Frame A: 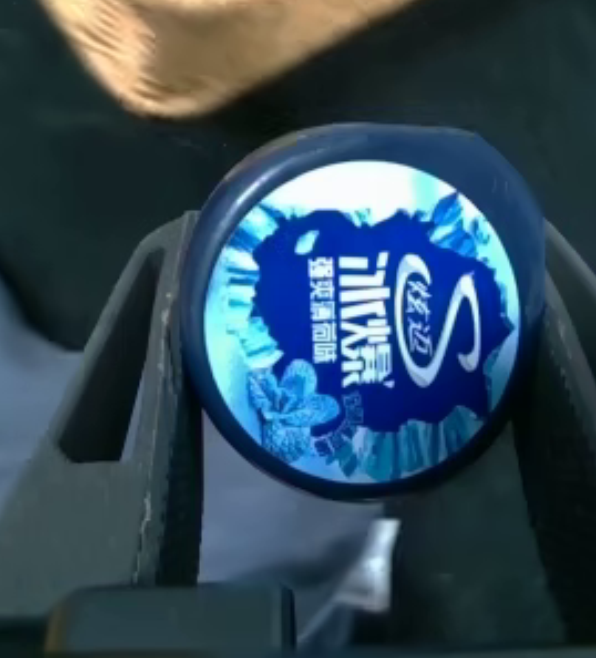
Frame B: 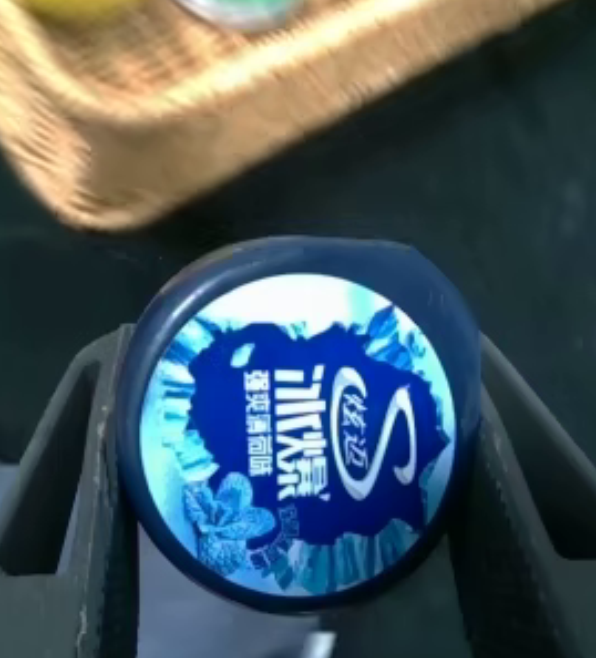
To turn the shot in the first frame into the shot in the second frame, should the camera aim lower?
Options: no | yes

no

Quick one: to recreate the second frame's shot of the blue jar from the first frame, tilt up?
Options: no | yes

yes

